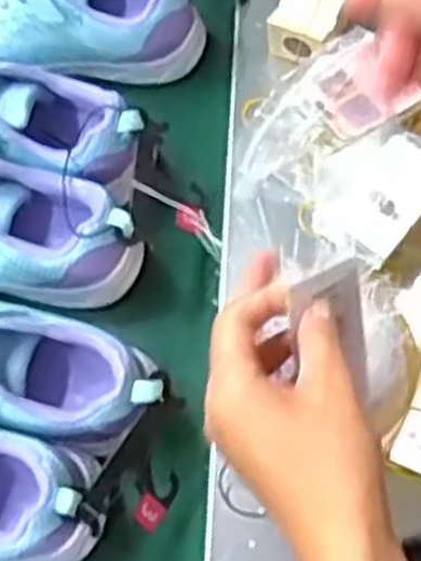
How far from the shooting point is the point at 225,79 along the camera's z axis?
2.304 feet

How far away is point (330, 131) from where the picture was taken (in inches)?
24.03

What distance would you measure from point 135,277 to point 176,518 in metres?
0.169

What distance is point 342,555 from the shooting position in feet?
0.986

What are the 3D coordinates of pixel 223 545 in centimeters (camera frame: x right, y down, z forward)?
(0.9, 16.2, 50.7)

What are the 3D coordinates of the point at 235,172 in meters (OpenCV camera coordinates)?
(0.019, -0.081, 0.620)

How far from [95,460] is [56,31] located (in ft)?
1.075

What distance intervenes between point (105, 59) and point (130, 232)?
0.188 m

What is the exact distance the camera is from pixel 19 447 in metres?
0.506

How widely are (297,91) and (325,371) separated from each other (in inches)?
12.85

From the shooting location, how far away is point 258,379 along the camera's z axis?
0.333 metres

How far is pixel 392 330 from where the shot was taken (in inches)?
16.43

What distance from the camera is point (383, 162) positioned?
56.5 centimetres

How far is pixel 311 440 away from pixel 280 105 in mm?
353

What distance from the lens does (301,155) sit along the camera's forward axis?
1.933 feet

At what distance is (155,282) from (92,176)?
0.286 ft

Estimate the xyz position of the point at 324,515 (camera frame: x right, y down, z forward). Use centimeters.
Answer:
(4.3, 8.8, 30.9)

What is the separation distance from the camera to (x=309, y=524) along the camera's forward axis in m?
0.309
